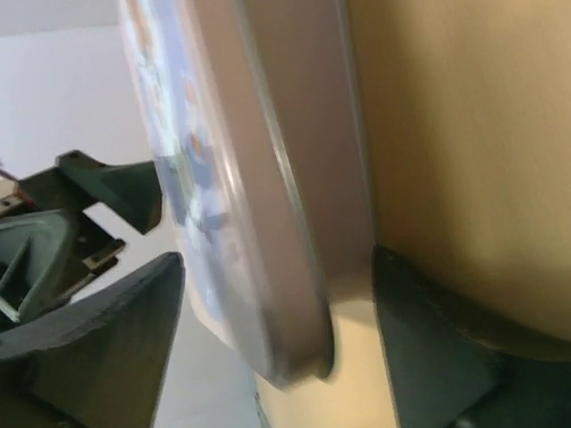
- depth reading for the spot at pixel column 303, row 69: 123 mm
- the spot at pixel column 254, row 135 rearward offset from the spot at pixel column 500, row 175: 22 mm
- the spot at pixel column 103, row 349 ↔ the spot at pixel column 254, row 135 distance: 55 mm
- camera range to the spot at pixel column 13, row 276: 286 mm
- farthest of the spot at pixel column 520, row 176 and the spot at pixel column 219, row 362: the spot at pixel column 219, row 362
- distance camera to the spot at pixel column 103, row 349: 92 mm
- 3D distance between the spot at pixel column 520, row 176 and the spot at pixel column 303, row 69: 68 mm
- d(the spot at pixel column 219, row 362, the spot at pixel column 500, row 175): 822 mm
